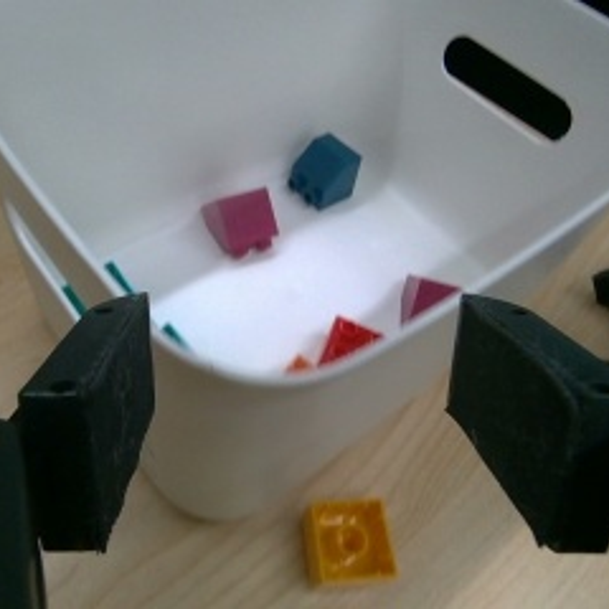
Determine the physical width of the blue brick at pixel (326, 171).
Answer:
0.039 metres
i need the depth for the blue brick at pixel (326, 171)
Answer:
0.342 metres
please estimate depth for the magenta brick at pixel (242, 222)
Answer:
0.309 metres
